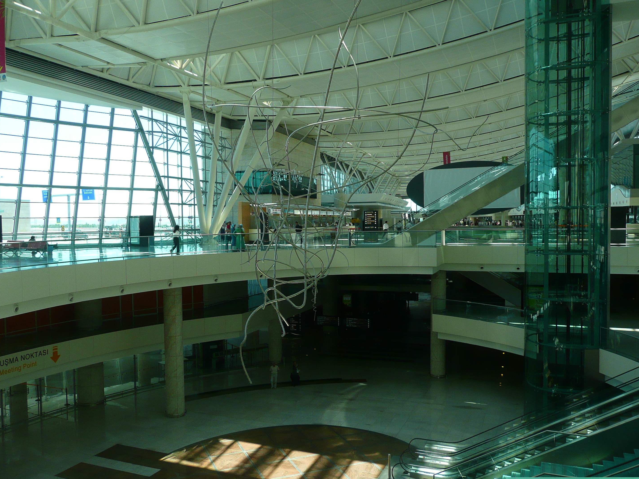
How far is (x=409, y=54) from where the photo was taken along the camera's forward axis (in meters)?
20.9

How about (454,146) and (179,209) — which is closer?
(179,209)

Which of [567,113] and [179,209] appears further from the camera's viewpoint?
[179,209]

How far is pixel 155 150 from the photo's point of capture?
29420 millimetres

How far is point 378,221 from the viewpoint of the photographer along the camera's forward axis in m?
44.0

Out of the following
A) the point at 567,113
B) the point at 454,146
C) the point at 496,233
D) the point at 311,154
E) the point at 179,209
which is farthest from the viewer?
the point at 454,146

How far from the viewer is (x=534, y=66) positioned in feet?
38.7

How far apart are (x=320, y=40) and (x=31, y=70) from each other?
12.3 metres

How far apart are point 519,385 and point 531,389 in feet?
29.3

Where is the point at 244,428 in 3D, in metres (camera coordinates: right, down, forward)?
(-2.49, 6.24, 16.38)

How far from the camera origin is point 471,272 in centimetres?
2551

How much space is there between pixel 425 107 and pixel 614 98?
1049 centimetres

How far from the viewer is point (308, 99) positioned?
3120 centimetres

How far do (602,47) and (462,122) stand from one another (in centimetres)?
2734

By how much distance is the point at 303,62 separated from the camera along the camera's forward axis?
22991 millimetres

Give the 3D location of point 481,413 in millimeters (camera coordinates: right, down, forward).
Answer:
(5615, 6035, 17356)

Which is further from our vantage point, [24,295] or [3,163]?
[3,163]

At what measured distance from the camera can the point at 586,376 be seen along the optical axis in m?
12.0

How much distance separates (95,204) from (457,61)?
771 inches

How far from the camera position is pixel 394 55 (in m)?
21.2

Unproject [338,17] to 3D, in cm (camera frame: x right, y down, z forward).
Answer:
(63, -763, 1716)

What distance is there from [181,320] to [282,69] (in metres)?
12.9

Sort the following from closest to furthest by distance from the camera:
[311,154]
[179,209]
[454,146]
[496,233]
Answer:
1. [496,233]
2. [179,209]
3. [311,154]
4. [454,146]
